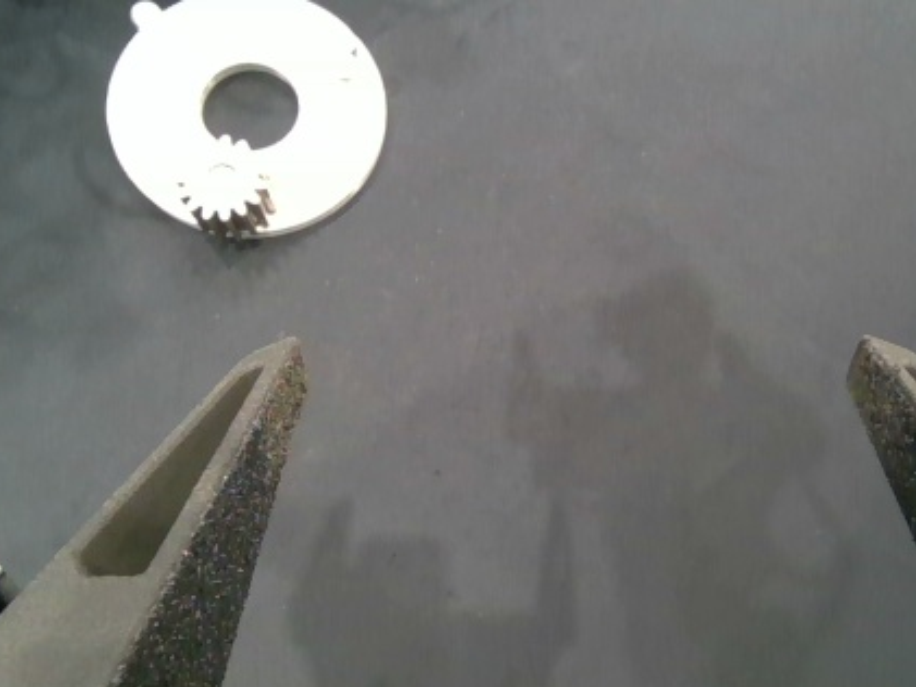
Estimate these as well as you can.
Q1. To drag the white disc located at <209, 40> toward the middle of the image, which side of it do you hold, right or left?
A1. Right.

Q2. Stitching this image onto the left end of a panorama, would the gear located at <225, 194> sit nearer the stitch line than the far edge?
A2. No.

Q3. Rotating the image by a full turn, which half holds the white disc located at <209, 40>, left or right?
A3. Left.

